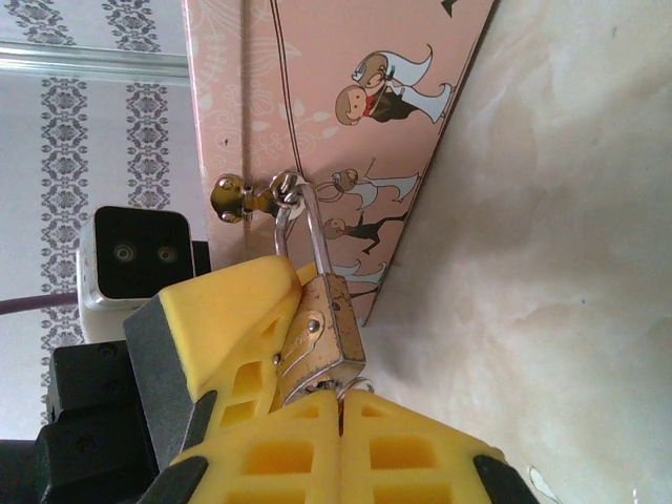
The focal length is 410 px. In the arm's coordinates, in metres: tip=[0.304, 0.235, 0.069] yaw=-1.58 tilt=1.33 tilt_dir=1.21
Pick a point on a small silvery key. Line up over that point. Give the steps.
Small silvery key: at (342, 391)
Where the gripper would land: (554, 383)
Gap right in the image ≈ 0.004 m
Gap up in the image ≈ 0.007 m
Image right, in the arm's axes = (cos(yaw), sin(yaw)) = (cos(-1.58), sin(-1.58)) = (-0.009, -1.000)
Image up, in the arm's axes = (-sin(yaw), cos(yaw)) = (1.000, -0.009)
Move = gap right × image right + gap up × image up = 0.004 × (-0.009, -1.000) + 0.007 × (1.000, -0.009) = (0.007, -0.004) m
Target = tip + move = (0.304, 0.235) + (0.007, -0.004) = (0.311, 0.231) m
Length of the move = √(0.007² + (-0.004)²) = 0.008 m
Lined up before the move (within 0.02 m)? 0.008 < 0.02, so yes
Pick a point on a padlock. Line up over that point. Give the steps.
Padlock: at (326, 336)
Where the gripper would land: (554, 383)
Gap right in the image ≈ -0.011 m
Gap up in the image ≈ 0.014 m
Image right, in the arm's axes = (cos(yaw), sin(yaw)) = (cos(-1.58), sin(-1.58)) = (-0.009, -1.000)
Image up, in the arm's axes = (-sin(yaw), cos(yaw)) = (1.000, -0.009)
Move = gap right × image right + gap up × image up = -0.011 × (-0.009, -1.000) + 0.014 × (1.000, -0.009) = (0.014, 0.011) m
Target = tip + move = (0.304, 0.235) + (0.014, 0.011) = (0.318, 0.246) m
Length of the move = √(0.014² + 0.011²) = 0.018 m
Lined up before the move (within 0.02 m)? 0.018 < 0.02, so yes
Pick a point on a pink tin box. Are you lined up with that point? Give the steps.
Pink tin box: at (314, 84)
Where the gripper would land: (554, 383)
Gap right in the image ≈ -0.038 m
Gap up in the image ≈ 0.082 m
Image right, in the arm's axes = (cos(yaw), sin(yaw)) = (cos(-1.58), sin(-1.58)) = (-0.009, -1.000)
Image up, in the arm's axes = (-sin(yaw), cos(yaw)) = (1.000, -0.009)
Move = gap right × image right + gap up × image up = -0.038 × (-0.009, -1.000) + 0.082 × (1.000, -0.009) = (0.082, 0.037) m
Target = tip + move = (0.304, 0.235) + (0.082, 0.037) = (0.386, 0.272) m
Length of the move = √(0.082² + 0.037²) = 0.090 m
Lined up (within 0.02 m)? 0.090 ≥ 0.02, so no
